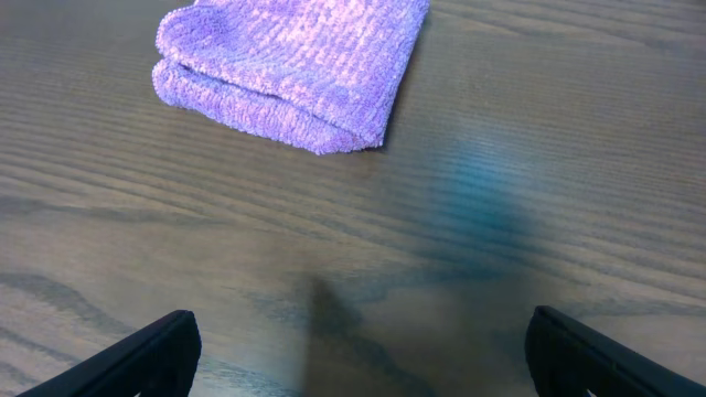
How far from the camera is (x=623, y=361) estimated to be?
0.213 ft

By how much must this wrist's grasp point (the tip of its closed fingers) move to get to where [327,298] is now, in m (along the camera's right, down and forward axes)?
(-0.013, 0.015, 0.082)

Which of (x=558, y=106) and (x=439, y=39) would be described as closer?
(x=558, y=106)

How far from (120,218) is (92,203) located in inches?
0.92

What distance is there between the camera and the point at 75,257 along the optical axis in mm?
194

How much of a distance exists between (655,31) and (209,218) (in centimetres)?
32.7

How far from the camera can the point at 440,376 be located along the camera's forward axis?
159mm

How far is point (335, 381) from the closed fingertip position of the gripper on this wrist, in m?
0.081

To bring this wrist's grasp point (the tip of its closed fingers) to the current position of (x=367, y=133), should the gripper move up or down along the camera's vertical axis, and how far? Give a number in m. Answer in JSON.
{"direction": "up", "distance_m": 0.070}

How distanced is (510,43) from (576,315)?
18.7cm

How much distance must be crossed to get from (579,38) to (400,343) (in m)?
0.245

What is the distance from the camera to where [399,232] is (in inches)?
7.54

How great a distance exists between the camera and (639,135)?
21.2 centimetres

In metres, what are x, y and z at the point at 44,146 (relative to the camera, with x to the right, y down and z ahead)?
(-0.203, -0.035, 0.231)

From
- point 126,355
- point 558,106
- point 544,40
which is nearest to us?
point 126,355

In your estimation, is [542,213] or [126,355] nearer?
[126,355]

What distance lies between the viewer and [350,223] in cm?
19.5

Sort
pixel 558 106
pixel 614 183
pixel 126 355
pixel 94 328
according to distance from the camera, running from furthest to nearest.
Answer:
pixel 558 106 > pixel 614 183 > pixel 94 328 > pixel 126 355

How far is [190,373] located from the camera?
9.6 centimetres

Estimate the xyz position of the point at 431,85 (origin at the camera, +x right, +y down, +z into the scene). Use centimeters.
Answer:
(5.1, -7.6, 23.9)

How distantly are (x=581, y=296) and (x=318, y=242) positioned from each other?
0.436 ft

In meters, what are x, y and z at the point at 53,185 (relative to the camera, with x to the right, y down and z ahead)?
(-0.185, -0.008, 0.216)

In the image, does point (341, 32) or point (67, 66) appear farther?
point (67, 66)

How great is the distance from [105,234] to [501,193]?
22.3cm

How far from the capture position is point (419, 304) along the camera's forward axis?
0.570 feet

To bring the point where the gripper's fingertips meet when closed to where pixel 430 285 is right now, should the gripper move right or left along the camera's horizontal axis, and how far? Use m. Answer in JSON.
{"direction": "right", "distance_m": 0.038}

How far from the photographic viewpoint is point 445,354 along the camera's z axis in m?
0.163
